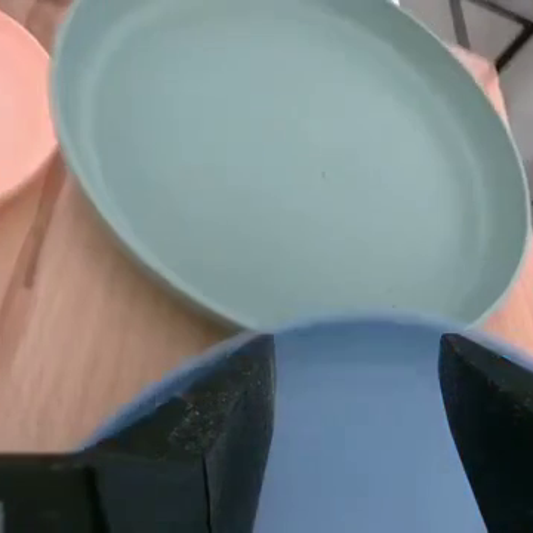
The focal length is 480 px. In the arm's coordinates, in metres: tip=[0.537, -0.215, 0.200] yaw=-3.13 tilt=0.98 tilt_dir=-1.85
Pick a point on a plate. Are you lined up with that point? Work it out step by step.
Plate: pixel (293, 160)
Spot straight below the gripper: (289, 410)
Offset right in the image ~ -0.003 m
Offset up in the image ~ 0.104 m
Image right, in the arm's axes = (cos(yaw), sin(yaw)) = (cos(-3.13), sin(-3.13)) = (-1.000, -0.012)
Image up, in the arm's axes = (-sin(yaw), cos(yaw)) = (0.012, -1.000)
Move = offset right * image right + offset up * image up = -0.003 * (-1.000, -0.012) + 0.104 * (0.012, -1.000) = (0.004, -0.104) m
Goal = tip + move = (0.537, -0.215) + (0.004, -0.104) = (0.541, -0.319) m
Length of the move = sqrt(0.004**2 + (-0.104)**2) = 0.104 m
Lined up (within 0.02 m)? 0.104 >= 0.02, so no
